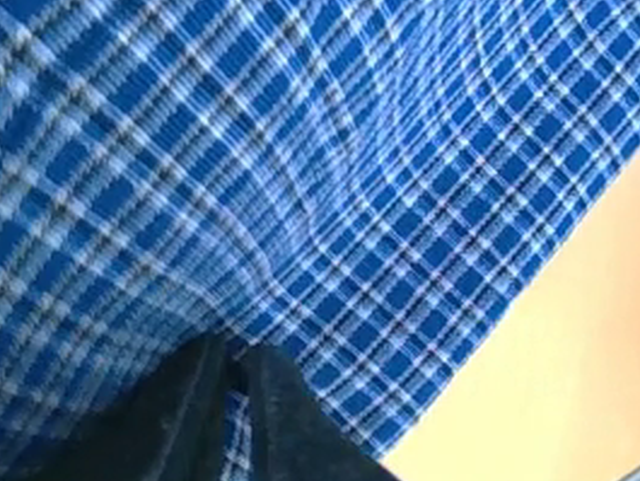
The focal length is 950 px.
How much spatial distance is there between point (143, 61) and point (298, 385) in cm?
4.4

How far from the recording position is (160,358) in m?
0.132

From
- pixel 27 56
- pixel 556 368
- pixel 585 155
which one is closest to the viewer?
pixel 27 56

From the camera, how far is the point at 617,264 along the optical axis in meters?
0.243

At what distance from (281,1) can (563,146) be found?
77 millimetres

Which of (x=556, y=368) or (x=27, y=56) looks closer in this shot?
(x=27, y=56)

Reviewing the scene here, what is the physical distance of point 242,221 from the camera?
13.1 centimetres

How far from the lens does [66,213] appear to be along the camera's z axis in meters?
0.107

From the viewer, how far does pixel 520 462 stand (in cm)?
26.5

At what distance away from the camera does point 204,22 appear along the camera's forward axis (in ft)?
0.352

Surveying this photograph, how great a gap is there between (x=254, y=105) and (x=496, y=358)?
5.02 inches

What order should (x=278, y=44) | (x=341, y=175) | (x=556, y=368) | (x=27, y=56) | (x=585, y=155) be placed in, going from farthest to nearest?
(x=556, y=368), (x=585, y=155), (x=341, y=175), (x=278, y=44), (x=27, y=56)

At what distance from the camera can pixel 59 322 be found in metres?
0.114

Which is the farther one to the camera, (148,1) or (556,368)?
(556,368)

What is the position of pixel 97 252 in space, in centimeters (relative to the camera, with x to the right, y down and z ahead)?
(-2.7, 0.1, 11.3)

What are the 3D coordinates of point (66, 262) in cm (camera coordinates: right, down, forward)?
(-3.0, 0.3, 11.1)

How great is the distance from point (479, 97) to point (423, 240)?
0.086 feet

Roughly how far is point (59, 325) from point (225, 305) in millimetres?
32

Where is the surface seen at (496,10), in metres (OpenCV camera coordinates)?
(0.028, -0.037, 0.155)

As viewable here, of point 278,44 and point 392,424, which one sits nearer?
point 278,44

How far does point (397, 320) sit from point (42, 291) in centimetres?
7.0

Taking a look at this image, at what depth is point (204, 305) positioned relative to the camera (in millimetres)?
136

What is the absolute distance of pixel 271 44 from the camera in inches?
4.58
